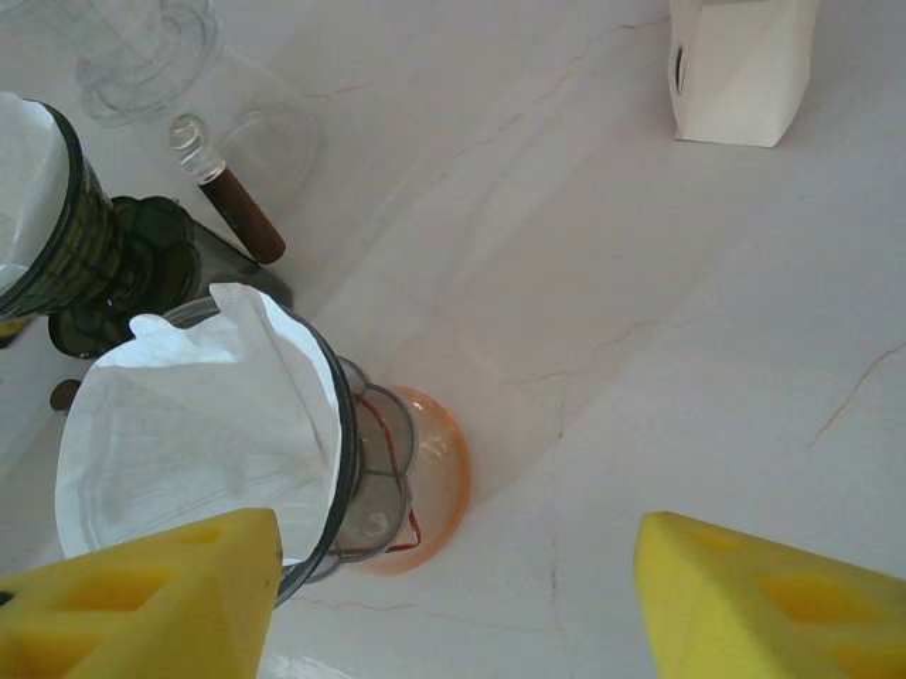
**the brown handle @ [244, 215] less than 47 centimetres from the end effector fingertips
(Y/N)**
Y

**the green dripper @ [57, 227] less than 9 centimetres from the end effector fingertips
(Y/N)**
N

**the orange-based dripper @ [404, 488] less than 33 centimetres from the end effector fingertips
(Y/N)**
Y

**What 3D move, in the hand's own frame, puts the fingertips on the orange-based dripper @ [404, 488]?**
2.2 centimetres to the left; 8.8 centimetres down; 11.0 centimetres forward

